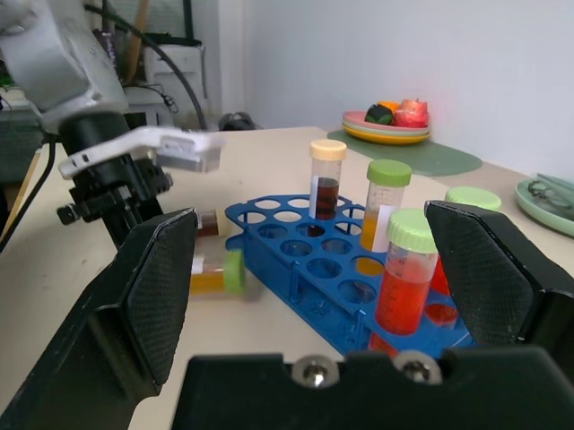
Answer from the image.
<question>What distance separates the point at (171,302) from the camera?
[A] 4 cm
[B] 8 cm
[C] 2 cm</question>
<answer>[B]</answer>
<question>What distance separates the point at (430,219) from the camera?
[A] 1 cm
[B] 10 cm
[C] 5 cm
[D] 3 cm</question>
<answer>[B]</answer>
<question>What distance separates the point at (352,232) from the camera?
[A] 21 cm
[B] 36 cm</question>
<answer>[B]</answer>
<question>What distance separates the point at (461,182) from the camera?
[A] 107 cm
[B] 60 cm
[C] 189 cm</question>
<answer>[B]</answer>
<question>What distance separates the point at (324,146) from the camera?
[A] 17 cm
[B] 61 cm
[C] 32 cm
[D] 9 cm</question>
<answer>[C]</answer>
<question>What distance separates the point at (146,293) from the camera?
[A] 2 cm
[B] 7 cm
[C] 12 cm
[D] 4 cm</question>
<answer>[B]</answer>
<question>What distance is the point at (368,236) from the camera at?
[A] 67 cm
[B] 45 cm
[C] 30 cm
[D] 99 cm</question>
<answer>[C]</answer>
